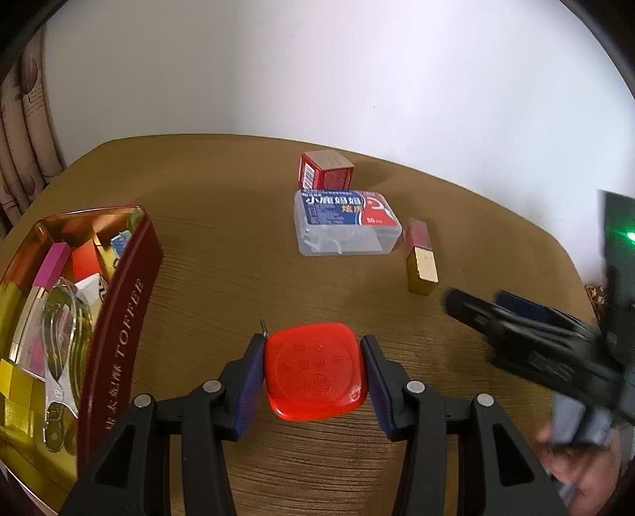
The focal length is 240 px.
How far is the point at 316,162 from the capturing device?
9.33 inches

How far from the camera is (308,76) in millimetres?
299

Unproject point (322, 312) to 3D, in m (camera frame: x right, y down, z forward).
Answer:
(0.005, 0.033, 0.193)

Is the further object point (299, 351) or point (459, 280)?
point (459, 280)

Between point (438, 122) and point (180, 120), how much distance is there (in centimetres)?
47.7

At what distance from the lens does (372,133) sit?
0.363 m

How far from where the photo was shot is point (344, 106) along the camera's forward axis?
1.097ft

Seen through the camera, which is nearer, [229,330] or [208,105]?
[229,330]

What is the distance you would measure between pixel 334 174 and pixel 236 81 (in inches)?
11.16

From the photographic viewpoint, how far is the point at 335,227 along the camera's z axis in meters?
0.207

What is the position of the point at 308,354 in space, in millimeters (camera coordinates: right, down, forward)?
(-4, 35, 101)

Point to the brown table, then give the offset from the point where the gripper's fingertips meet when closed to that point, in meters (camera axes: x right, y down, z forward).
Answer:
[222, 278], offset (-0.074, -0.029, 0.054)

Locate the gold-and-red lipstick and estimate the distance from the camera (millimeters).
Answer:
(421, 258), 227 millimeters

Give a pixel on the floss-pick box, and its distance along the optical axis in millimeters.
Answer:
(345, 222), 210 millimeters

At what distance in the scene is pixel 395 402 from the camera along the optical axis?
0.070 metres

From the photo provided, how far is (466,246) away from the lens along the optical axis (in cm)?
30.1

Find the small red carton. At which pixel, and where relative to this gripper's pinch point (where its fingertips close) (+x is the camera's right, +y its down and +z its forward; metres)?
[326, 171], offset (0.010, -0.136, 0.102)

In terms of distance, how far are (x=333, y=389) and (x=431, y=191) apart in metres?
0.372

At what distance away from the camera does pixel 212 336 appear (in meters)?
0.158

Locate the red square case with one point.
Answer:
(316, 371)

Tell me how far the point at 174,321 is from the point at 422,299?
0.718 ft

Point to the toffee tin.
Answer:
[127,302]

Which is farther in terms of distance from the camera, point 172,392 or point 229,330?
point 229,330
